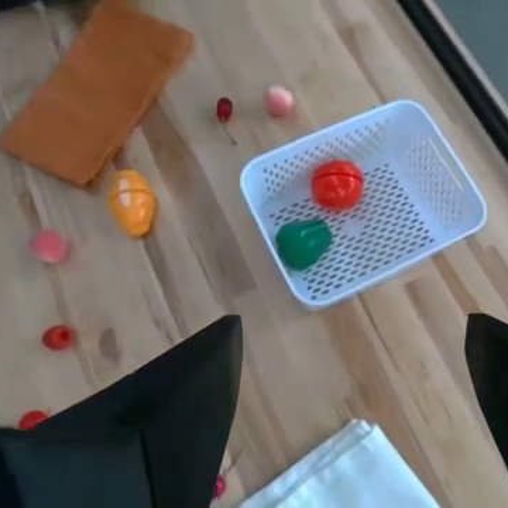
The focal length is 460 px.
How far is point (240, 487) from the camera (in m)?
0.41
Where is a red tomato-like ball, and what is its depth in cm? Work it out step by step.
Position in the image: (336, 185)
Opposite edges: (311, 185), (363, 185)
Size in pixels = 363 - 311 = 52 px
Real size ≈ 5.2 cm
Depth = focal length · real size / size in pixels = 460 · 5.2 / 52 = 46.0 cm
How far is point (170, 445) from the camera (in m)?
0.07
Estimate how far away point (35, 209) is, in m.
0.48
